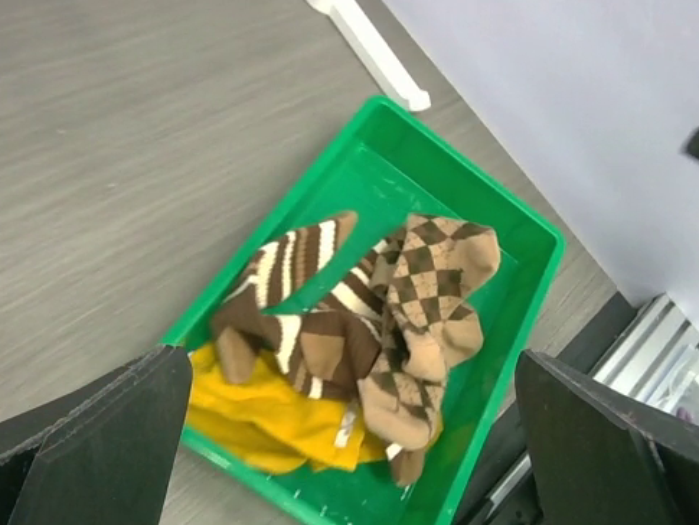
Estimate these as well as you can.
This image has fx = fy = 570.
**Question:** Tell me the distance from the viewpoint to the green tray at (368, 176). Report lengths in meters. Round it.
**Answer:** 0.59 meters

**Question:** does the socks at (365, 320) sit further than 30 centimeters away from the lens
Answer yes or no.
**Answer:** yes

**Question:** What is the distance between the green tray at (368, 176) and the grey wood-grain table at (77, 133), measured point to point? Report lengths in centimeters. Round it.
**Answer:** 27 centimeters

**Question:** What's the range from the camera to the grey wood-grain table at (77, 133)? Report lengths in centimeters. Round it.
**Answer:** 50 centimeters

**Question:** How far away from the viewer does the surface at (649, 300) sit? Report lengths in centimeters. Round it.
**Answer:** 70 centimeters

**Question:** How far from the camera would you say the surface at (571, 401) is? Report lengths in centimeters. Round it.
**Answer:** 11 centimeters

